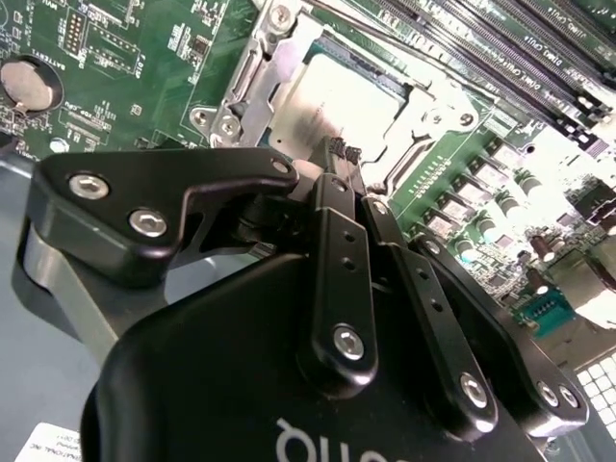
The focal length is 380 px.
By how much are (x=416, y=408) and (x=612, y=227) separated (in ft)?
0.51

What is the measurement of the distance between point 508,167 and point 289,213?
109mm

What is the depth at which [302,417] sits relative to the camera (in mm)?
60

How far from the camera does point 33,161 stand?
0.18 meters

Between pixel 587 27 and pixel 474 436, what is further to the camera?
pixel 587 27

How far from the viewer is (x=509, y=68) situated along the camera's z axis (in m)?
0.14

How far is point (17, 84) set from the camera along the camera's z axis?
155 millimetres

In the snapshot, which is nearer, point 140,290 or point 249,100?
point 140,290

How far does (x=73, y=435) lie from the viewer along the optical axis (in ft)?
0.39

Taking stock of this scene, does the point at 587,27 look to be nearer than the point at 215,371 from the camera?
No

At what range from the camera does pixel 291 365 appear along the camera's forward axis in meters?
0.07

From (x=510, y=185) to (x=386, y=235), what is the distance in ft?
0.30

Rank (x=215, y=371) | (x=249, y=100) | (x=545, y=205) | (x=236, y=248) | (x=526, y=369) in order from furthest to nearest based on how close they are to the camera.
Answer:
1. (x=545, y=205)
2. (x=249, y=100)
3. (x=236, y=248)
4. (x=526, y=369)
5. (x=215, y=371)

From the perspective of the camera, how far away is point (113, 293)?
7.2 cm

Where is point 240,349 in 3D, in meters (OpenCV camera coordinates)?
(-0.011, 0.021, 0.066)

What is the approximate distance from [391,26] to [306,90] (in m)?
0.04

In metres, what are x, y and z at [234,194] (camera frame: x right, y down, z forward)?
(-0.019, -0.009, 0.103)

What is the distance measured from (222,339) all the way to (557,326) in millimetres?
208

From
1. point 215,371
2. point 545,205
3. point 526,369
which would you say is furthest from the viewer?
point 545,205

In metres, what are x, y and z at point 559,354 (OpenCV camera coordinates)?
(0.133, 0.066, 0.198)

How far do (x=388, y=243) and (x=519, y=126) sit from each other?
90 mm

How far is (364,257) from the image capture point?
9.5 centimetres

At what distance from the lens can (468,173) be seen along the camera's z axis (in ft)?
0.56
